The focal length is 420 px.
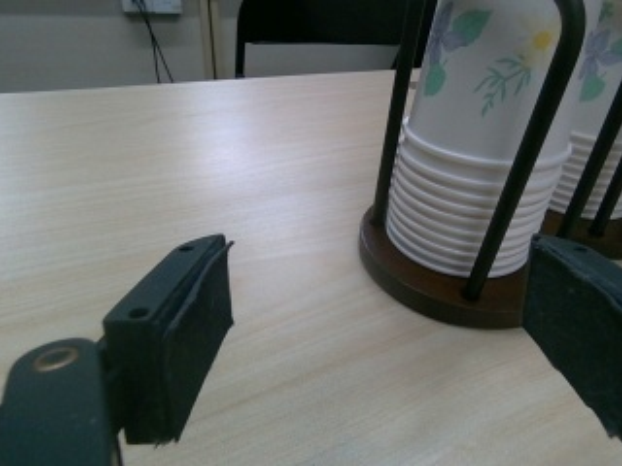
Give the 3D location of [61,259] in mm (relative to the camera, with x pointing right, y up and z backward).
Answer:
(-119, -13, -208)

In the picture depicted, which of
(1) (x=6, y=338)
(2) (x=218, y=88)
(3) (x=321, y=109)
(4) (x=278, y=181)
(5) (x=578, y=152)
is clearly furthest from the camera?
(2) (x=218, y=88)

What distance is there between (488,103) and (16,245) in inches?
8.90

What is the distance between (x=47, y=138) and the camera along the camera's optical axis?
326mm

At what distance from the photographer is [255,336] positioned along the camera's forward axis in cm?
17.0

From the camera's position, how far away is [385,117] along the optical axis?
404mm

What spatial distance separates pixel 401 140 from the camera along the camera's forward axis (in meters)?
0.19

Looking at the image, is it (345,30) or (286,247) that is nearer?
(286,247)

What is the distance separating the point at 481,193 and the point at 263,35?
2.983 feet

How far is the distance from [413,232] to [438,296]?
0.03m

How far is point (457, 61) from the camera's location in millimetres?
150

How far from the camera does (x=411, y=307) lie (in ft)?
0.60

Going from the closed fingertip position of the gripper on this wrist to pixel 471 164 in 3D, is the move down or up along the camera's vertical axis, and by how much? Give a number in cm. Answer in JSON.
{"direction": "up", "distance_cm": 3.4}

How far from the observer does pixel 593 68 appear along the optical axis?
20.2 centimetres

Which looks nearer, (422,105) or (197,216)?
(422,105)

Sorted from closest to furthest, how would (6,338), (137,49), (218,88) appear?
1. (6,338)
2. (218,88)
3. (137,49)

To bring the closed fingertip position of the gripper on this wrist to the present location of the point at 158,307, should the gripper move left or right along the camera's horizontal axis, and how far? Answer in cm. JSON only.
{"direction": "left", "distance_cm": 4.1}

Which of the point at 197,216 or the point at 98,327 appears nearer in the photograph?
the point at 98,327

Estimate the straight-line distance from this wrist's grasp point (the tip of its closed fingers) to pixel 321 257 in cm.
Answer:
10.3

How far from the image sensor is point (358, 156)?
1.064ft

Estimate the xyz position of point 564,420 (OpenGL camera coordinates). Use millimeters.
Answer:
(89, -66, -141)

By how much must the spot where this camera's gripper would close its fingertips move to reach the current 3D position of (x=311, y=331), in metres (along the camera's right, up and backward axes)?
(-0.015, -0.033, -0.061)

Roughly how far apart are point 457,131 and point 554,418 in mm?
109

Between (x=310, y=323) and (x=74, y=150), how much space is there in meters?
0.24

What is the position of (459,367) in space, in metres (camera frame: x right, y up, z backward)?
(0.057, -0.052, -0.159)

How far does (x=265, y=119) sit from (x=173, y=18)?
1185mm

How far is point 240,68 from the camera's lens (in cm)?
102.6
